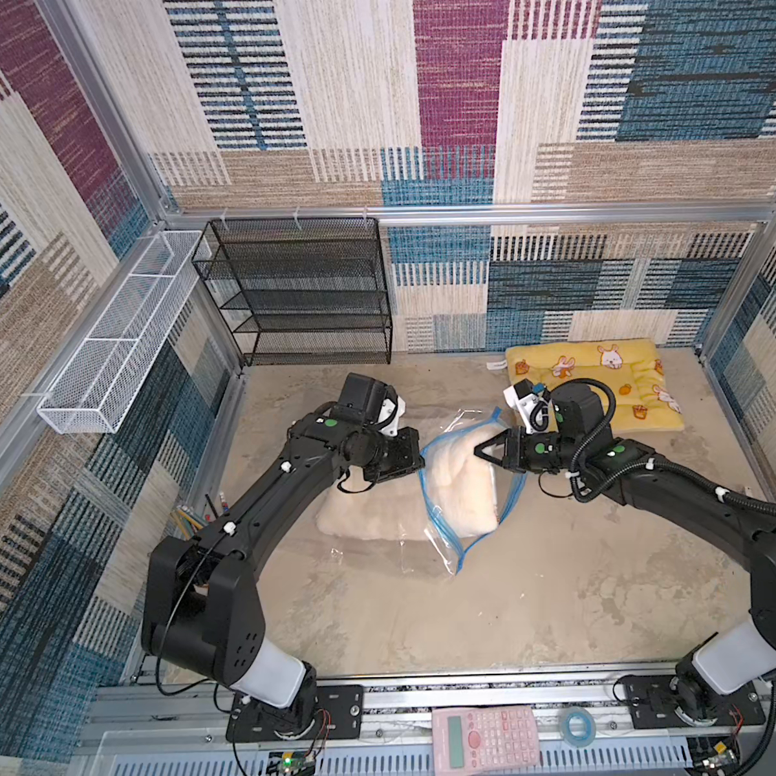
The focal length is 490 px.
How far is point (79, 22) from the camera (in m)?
0.718
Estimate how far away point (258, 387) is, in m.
1.202
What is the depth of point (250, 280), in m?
1.089
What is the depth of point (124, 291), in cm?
80.7
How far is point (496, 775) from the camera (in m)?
0.708
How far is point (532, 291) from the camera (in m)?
1.135
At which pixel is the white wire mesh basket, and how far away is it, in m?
(99, 385), 0.719 m
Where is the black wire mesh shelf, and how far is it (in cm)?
(292, 291), 110.8 cm
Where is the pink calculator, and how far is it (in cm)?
(464, 740), 71.5 cm
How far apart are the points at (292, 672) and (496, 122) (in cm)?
89.5
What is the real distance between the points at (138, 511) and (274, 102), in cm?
74.2
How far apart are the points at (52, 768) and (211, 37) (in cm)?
107.6
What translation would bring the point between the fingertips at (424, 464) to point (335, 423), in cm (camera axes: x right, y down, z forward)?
-10.1, -8.1, -22.5
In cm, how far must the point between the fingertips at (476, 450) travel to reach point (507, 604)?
27.8
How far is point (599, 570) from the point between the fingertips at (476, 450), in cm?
32.4
